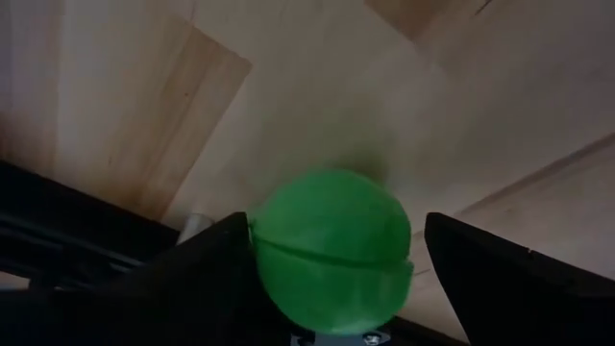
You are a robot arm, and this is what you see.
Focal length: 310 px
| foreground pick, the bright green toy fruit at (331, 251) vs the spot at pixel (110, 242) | The bright green toy fruit at (331, 251). |
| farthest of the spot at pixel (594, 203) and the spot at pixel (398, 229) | The spot at pixel (594, 203). |
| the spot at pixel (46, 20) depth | 3.3 inches. |
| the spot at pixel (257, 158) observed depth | 4.5 inches. |
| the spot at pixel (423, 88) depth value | 3.4 inches. |
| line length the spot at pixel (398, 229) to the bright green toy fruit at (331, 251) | 0.8 inches. |
